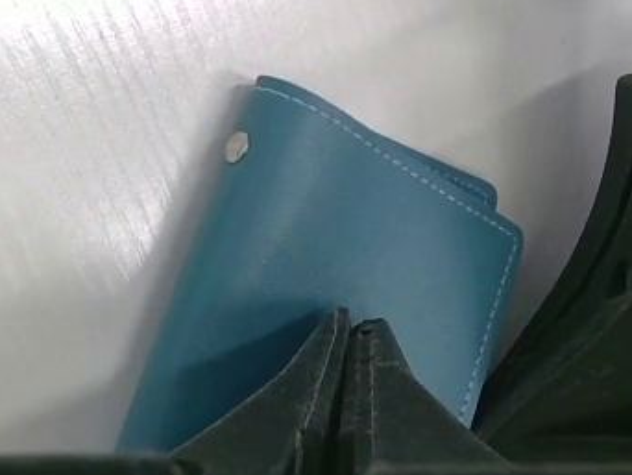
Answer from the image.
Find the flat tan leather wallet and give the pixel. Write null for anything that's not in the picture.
null
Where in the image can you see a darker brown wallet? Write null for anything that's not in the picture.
null
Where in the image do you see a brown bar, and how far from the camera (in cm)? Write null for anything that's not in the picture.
null
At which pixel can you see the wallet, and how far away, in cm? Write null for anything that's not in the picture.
(328,274), 14.2 centimetres
